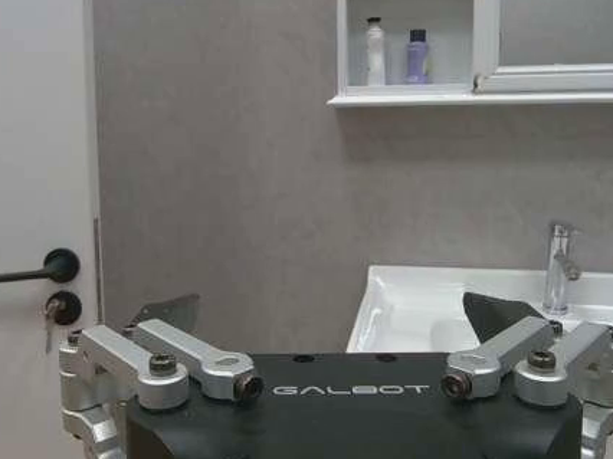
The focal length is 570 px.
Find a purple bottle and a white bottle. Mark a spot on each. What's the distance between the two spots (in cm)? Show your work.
Purple bottle: at (418, 51), depth ≈ 121.2 cm
White bottle: at (376, 36), depth ≈ 121.0 cm
Gap across the image ≈ 9.5 cm
Depth gap = 121.2 − 121.0 = 0.2 cm
Straight-line distance = √(gap across the image² + depth gap²) = √(9.5² + 0.2²) = 9.5 cm
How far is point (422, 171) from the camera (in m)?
1.286
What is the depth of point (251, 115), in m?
1.358
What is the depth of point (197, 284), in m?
1.428
